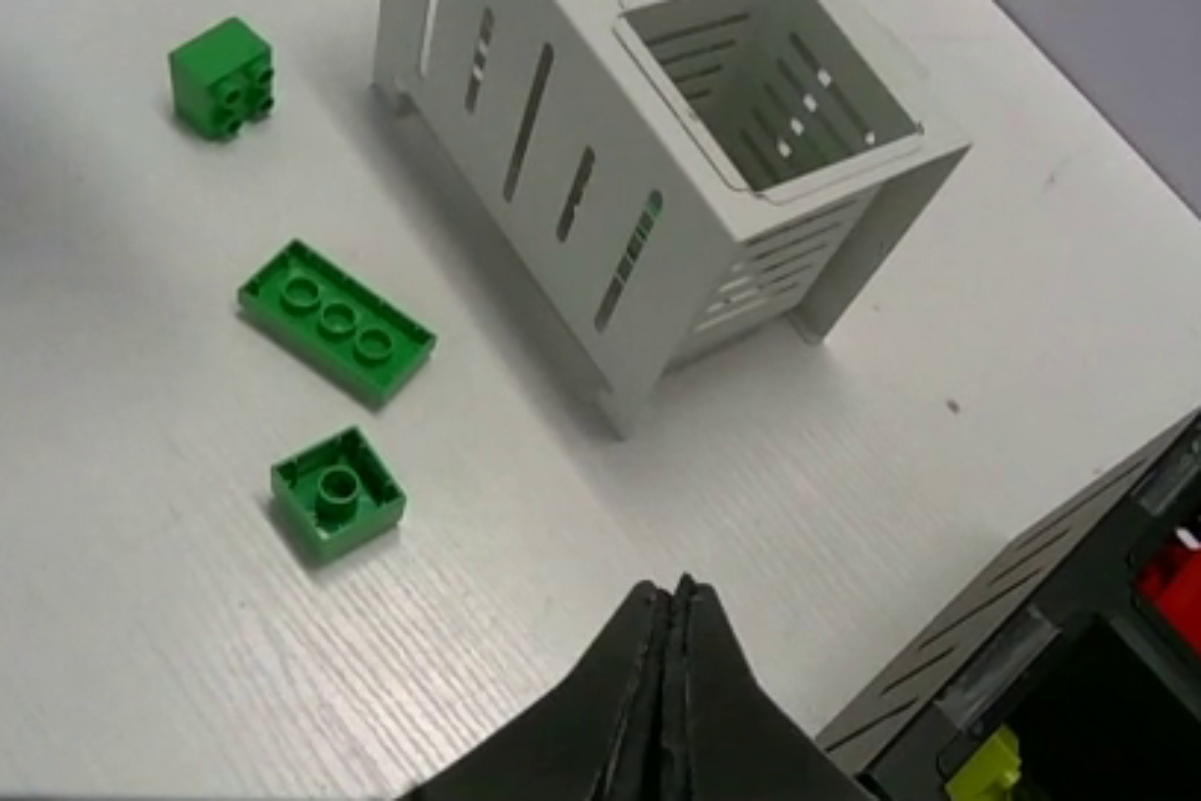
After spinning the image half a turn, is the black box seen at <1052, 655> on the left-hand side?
yes

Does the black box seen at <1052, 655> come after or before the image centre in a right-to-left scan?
before

